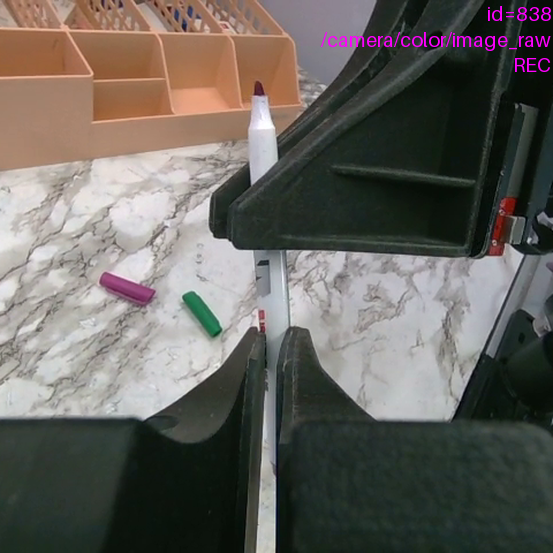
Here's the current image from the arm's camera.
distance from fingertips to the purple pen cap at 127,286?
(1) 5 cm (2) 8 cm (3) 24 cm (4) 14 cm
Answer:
3
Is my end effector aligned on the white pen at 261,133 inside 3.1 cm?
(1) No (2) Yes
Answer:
1
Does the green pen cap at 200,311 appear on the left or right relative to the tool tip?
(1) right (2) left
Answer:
2
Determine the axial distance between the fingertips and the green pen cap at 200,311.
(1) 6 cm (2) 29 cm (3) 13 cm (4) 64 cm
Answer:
3
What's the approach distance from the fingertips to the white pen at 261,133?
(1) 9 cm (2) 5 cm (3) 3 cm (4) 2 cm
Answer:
3
